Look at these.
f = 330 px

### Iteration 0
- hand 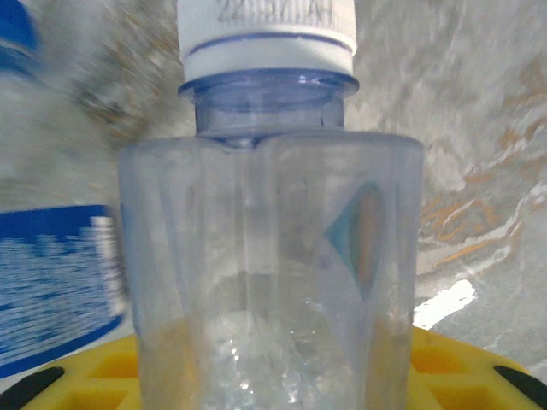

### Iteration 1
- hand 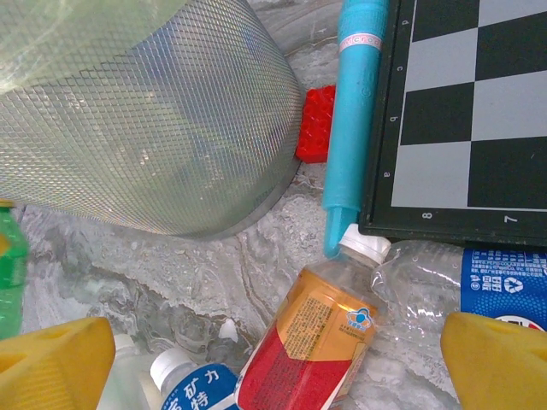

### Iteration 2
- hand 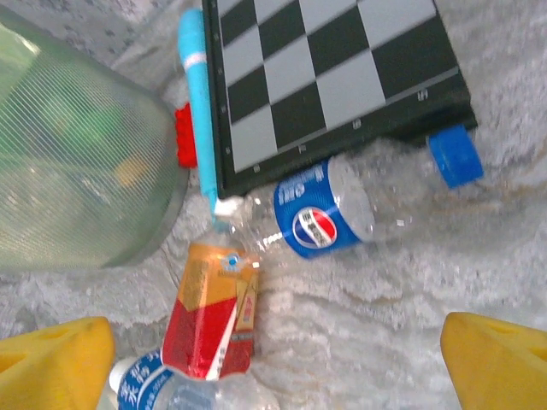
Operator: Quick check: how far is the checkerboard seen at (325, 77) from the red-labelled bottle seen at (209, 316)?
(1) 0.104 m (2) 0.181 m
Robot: 2
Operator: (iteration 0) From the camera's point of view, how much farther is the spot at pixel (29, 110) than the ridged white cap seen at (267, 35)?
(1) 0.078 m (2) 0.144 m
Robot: 1
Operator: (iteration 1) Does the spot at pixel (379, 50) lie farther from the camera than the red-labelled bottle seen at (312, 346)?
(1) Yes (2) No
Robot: 1
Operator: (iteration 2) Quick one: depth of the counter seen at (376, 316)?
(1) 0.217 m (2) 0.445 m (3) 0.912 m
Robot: 1
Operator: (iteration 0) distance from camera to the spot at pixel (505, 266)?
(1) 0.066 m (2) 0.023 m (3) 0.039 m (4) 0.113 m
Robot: 4
